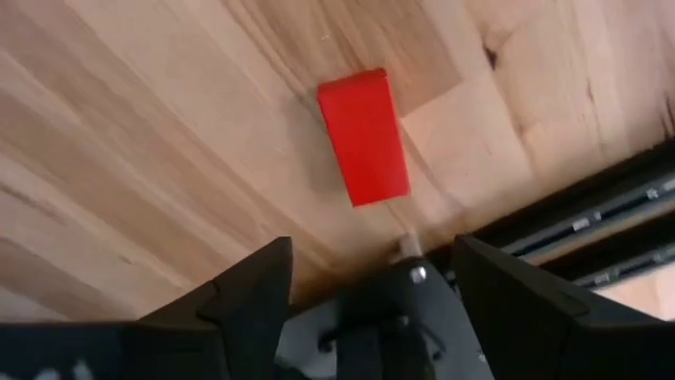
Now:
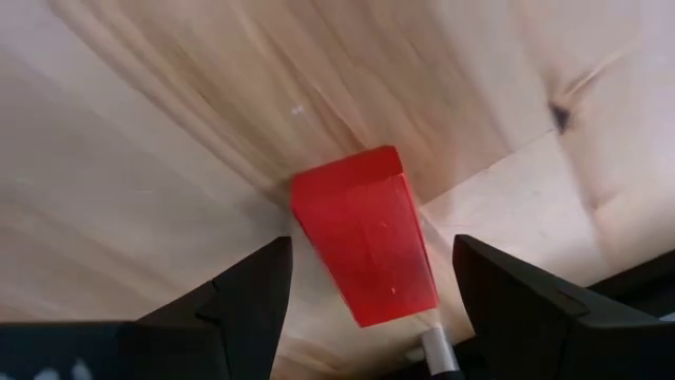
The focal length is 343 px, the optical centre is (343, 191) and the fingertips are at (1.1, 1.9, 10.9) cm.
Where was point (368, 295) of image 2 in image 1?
[361, 178]
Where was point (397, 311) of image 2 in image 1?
[381, 194]
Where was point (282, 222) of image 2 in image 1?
[307, 121]
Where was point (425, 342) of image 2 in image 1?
[402, 248]
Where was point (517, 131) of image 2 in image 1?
[464, 65]
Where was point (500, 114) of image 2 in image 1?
[452, 51]
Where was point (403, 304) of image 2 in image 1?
[384, 189]
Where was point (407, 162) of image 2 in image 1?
[392, 82]
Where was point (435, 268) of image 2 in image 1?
[409, 170]
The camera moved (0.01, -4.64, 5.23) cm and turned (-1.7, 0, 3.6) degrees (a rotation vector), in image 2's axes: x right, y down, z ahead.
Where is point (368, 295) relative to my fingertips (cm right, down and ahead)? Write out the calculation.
In image 1: (361, 178)
Lens distortion: small
With the camera's turn undone = (361, 178) rotated by (1.7, 0, -3.6) degrees = (360, 167)
Shift in y = 167 - 295 = -128 px
Pixels from centre = 167 - 191 = -24 px
Depth = (focal length · move down - pixels from centre · move ahead) / shift = (343 · (-4.64) - (-24) · 5.23) / (-128) = (-1591.52 - (-125.52)) / (-128) = -1466 / (-128) = 11.5 cm
Right of the camera = (x - centre x) · depth / focal length = (368 - 343) · 11.5 / 343 = 0.8 cm
Down from the camera = (y - centre y) · depth / focal length = (295 - 191) · 11.5 / 343 = 3.5 cm
From the fingertips = (right, down, depth) - fingertips = (0.8, 3.5, 11.5) - (1.1, 1.9, 10.9) = (-0.3, 1.6, 0.6) cm
Between the fingers? maybe
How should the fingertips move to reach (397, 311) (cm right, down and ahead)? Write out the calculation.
In image 1: (381, 194)
Lens distortion: small
With the camera's turn undone = (381, 194) rotated by (1.7, 0, -3.6) degrees = (381, 181)
Shift in y = 181 - 311 = -130 px
Pixels from centre = 181 - 191 = -10 px
Depth = (focal length · move down - pixels from centre · move ahead) / shift = (343 · (-4.64) - (-10) · 5.23) / (-130) = (-1591.52 - (-52.3)) / (-130) = -1539.22 / (-130) = 11.8 cm
Right of the camera = (x - centre x) · depth / focal length = (397 - 343) · 11.8 / 343 = 1.9 cm
Down from the camera = (y - centre y) · depth / focal length = (311 - 191) · 11.8 / 343 = 4.1 cm
From the fingertips = (right, down, depth) - fingertips = (1.9, 4.1, 11.8) - (1.1, 1.9, 10.9) = (0.8, 2.2, 0.9) cm
Between the fingers? no
